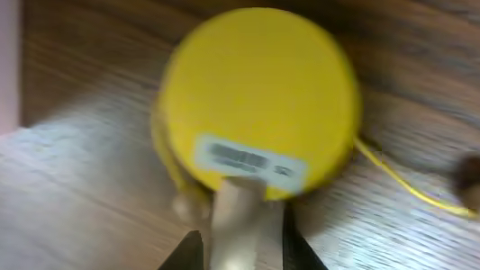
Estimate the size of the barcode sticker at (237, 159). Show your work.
Actual span ≈ 2.9 cm
Endpoints: (195, 148), (304, 178)
Span in pixels = √((304 − 195)² + (178 − 148)²) = 113 px
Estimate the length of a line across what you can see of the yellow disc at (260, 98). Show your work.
Actual span ≈ 4.1 cm
Endpoints: (248, 174), (275, 9)
Span in pixels = √((275 − 248)² + (174 − 9)²) = 167 px
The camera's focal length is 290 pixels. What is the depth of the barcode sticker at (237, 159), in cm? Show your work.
Depth = focal length × actual span / span in pixels = 290 × 2.9 / 113 = 7.4 cm
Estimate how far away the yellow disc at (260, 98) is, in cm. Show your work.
Depth = focal length × actual span / span in pixels = 290 × 4.1 / 167 = 7.1 cm
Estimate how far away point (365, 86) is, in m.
0.078
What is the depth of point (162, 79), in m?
0.092
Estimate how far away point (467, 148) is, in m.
0.076
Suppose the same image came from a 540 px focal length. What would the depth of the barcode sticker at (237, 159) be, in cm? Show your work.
Depth = focal length × actual span / span in pixels = 540 × 2.9 / 113 = 13.9 cm
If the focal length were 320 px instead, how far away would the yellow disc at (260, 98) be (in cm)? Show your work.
Depth = focal length × actual span / span in pixels = 320 × 4.1 / 167 = 7.9 cm
